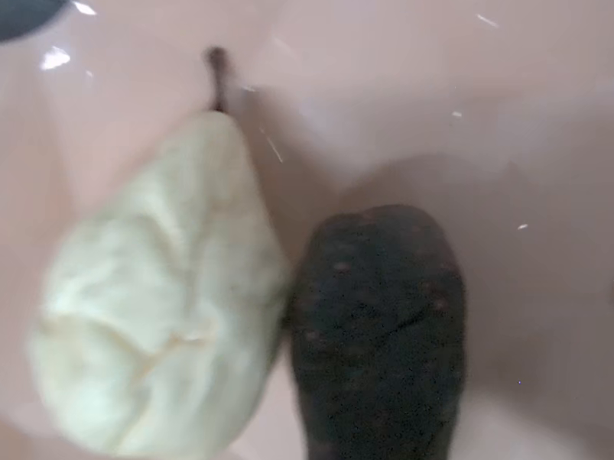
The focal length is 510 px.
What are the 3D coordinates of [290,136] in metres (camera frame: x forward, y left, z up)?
(0.170, 0.005, 0.029)

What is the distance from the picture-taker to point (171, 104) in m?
0.165

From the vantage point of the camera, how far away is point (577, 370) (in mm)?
146

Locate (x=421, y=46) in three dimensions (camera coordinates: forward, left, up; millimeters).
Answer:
(146, -33, 49)

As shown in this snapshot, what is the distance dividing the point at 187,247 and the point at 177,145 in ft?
0.100

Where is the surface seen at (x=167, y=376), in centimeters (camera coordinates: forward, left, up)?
(12.3, 3.2, -3.2)

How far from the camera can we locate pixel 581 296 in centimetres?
14.7

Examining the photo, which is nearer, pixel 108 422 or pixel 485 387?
pixel 108 422

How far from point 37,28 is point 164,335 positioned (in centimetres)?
15.0

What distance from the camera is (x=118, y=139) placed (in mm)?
165

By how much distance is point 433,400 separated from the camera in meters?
0.123

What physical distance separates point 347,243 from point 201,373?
0.156 ft

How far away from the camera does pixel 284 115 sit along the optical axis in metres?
0.169

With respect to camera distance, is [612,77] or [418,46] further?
[418,46]

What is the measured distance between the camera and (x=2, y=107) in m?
0.151

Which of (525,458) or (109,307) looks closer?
(109,307)

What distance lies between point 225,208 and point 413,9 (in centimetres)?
7.3

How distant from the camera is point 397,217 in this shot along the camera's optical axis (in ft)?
0.466

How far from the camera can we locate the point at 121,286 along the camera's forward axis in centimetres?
12.5

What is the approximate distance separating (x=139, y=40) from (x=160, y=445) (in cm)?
10.5

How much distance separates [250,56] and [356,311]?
0.272 ft
